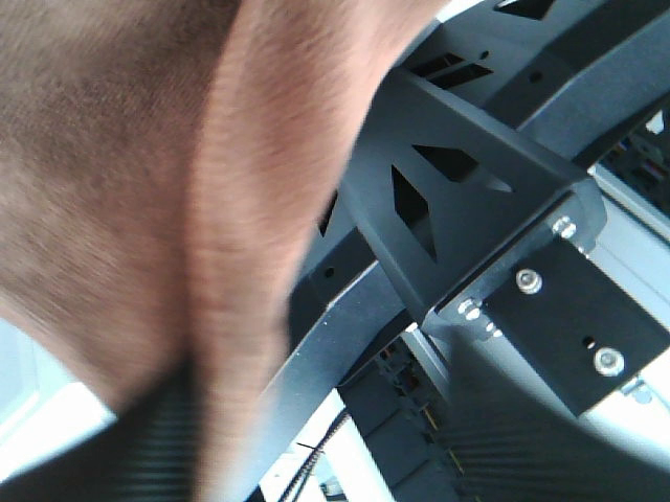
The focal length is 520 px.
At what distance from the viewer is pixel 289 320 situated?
0.297 m

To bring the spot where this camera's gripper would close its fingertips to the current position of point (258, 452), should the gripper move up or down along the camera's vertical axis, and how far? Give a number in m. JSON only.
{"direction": "down", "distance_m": 0.098}

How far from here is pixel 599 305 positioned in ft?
0.640

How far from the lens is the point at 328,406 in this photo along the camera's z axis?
367 mm

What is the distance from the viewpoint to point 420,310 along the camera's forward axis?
0.218 m

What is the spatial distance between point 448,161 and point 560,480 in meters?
0.202

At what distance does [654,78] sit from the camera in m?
0.279

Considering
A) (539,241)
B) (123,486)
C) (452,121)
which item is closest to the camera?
(123,486)

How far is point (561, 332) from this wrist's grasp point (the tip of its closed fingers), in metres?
0.117

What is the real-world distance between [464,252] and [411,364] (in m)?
0.194

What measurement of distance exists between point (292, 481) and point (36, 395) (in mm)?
427

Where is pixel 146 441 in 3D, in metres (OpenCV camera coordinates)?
(-0.026, 0.030, 0.073)

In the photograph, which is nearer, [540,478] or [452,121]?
[540,478]

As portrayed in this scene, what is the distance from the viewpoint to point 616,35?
0.261 metres

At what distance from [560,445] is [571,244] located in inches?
6.08

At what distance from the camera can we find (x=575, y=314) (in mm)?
198

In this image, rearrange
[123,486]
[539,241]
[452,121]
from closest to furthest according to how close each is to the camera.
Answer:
1. [123,486]
2. [539,241]
3. [452,121]

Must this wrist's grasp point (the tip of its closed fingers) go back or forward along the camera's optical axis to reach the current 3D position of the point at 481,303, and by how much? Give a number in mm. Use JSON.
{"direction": "forward", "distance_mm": 97}

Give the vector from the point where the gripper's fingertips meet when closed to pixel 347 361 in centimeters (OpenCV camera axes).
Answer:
(0.9, 5.3, 20.7)

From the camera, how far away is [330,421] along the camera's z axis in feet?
1.230

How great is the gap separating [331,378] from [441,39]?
0.230 metres

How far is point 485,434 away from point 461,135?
0.194 metres

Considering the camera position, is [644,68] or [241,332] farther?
[644,68]

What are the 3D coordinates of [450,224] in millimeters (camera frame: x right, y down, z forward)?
(52, -2, 230)

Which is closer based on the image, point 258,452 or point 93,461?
point 93,461

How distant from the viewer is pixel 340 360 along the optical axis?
1.059ft

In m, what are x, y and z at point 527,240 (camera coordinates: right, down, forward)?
(0.077, 0.005, 0.207)
